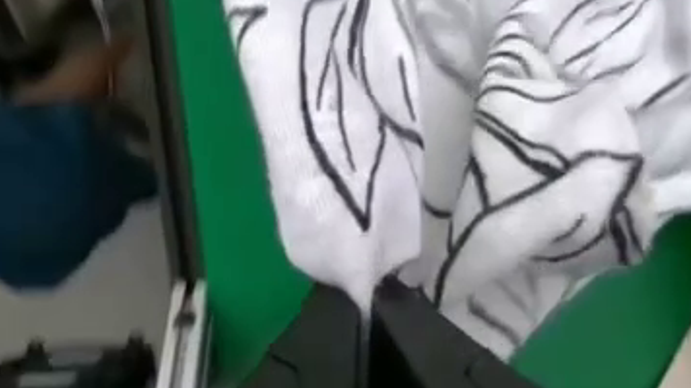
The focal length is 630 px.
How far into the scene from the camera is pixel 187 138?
314 mm

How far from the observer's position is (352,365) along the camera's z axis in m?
0.071

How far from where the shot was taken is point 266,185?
31.4 cm

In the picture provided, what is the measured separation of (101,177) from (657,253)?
1.419ft

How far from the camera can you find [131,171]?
56.9 centimetres

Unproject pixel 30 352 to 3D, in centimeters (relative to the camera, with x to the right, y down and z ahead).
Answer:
(-26.6, 13.3, 50.8)

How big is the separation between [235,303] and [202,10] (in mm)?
149

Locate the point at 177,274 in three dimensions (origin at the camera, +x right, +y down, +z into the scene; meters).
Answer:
(-0.088, 0.042, 0.324)

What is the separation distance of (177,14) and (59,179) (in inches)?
10.40

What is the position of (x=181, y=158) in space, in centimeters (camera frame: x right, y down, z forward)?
(-8.4, -1.8, 31.6)

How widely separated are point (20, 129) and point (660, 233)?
1.508ft

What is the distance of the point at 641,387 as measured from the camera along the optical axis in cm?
30.9

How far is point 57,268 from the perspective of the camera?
1.756ft

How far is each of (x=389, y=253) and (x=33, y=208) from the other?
1.538 ft

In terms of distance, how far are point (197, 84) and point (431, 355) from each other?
0.262 m

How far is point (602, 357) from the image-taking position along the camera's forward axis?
1.016ft

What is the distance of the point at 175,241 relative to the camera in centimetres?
32.1

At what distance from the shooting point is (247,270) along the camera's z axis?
0.320 metres
